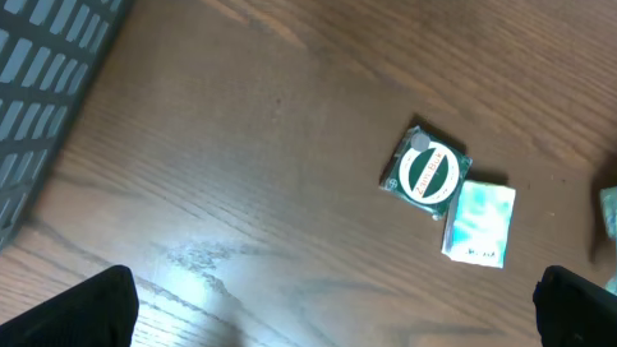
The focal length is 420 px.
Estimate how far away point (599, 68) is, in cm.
42.5
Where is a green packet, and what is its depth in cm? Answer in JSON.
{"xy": [424, 175], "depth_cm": 37.7}
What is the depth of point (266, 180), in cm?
38.5
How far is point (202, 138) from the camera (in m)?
0.379
